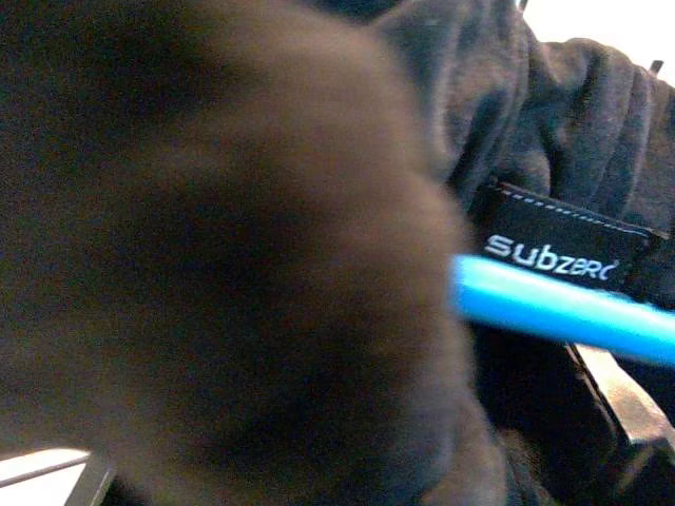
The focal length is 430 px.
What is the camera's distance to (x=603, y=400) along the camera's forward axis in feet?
0.207

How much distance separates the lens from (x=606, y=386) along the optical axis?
6.3cm

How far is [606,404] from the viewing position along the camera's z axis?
63 mm
